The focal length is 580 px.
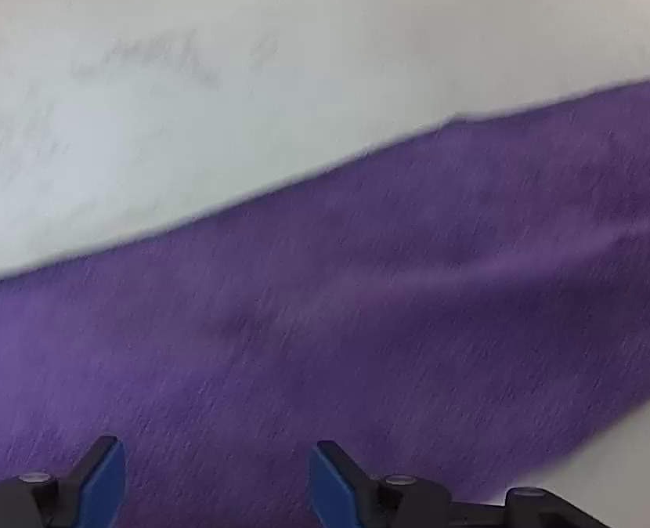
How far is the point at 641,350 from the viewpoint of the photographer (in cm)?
21.0

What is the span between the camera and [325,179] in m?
0.255

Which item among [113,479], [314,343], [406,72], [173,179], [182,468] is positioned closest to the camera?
[113,479]

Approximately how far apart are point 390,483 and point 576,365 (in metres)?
0.130

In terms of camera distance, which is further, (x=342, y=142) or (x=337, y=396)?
(x=342, y=142)

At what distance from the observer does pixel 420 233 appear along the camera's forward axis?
0.237 m

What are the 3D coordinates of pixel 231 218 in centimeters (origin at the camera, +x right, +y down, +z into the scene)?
(-3.9, -1.9, 24.3)

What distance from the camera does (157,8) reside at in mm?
345

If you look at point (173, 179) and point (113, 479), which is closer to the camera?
point (113, 479)

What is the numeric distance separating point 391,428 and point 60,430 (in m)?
0.116

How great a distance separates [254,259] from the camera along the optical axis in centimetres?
23.0

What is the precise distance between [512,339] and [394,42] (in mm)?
191

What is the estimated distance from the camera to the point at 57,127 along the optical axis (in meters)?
0.281

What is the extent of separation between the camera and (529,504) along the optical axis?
0.088 meters

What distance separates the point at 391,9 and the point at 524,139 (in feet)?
0.435

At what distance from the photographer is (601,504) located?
0.180m

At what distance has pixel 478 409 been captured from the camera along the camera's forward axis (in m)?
0.196

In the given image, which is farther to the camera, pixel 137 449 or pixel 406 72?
pixel 406 72

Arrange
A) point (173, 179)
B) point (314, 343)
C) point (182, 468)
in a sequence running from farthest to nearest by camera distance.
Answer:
point (173, 179) → point (314, 343) → point (182, 468)

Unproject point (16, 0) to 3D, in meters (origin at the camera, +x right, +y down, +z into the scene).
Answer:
(-0.222, -0.207, 0.367)

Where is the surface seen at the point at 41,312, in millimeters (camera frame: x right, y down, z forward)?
(-113, 18, 215)

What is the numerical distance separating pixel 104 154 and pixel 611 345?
243mm
